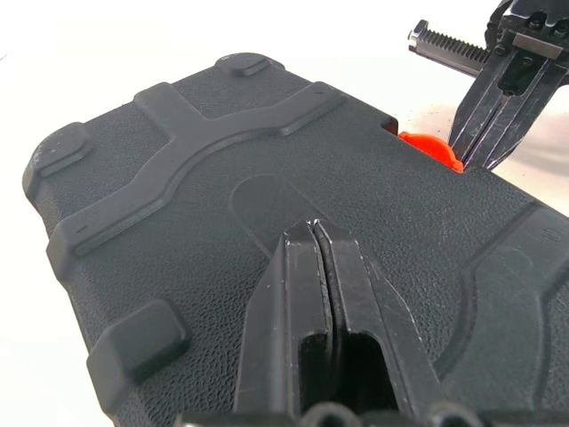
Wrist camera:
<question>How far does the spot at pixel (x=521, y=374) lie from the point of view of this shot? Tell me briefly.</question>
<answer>Approximately 9.0 cm.</answer>
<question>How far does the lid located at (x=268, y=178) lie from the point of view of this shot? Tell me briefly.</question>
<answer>Approximately 14.2 cm.</answer>
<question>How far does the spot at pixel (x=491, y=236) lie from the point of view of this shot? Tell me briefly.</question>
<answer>Approximately 12.1 cm.</answer>
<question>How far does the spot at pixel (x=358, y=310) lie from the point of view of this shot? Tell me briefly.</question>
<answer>Approximately 6.2 cm.</answer>
